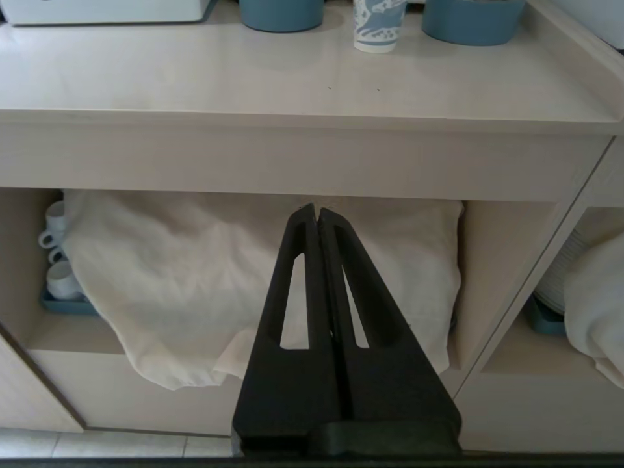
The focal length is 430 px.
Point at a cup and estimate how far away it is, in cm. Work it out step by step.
Pixel: (377, 25)
Endpoints: (354, 26), (401, 26)
Size in the image = 401 - 354 = 47 px
Physical size ≈ 5.4 cm
Distance = focal length · physical size / size in the image = 430 · 5.4 / 47 = 49.4 cm
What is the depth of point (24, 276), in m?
0.770
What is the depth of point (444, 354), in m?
0.735
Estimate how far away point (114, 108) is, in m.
0.419
